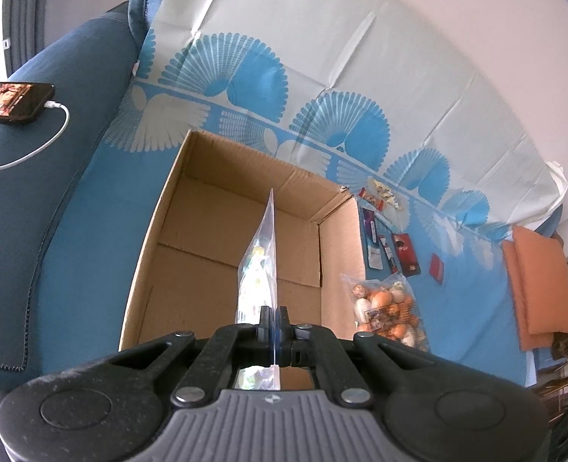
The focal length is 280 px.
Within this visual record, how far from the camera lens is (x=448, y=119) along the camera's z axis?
0.638 m

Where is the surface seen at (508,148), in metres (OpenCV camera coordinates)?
(0.762, -0.291, 0.701)

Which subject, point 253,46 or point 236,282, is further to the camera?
point 253,46

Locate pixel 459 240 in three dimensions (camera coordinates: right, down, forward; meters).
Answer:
(0.608, 0.027, 0.841)

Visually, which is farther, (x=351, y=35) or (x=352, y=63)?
(x=352, y=63)

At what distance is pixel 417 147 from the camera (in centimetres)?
69.5

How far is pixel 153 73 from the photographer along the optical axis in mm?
464

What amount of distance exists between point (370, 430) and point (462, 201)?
102.7cm

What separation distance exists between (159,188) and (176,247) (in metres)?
0.124

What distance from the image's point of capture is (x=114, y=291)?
328mm

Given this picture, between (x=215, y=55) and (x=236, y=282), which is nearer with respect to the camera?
(x=236, y=282)

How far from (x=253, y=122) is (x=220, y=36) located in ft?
0.669

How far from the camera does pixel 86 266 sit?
324 millimetres

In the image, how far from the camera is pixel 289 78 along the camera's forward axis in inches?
21.26

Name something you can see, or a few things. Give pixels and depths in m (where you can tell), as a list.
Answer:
- cardboard box [176,203]: 0.410 m
- candy pouch [258,271]

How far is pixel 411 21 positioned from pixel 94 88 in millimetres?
651

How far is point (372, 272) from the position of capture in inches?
22.89

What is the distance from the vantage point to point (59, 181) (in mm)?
298
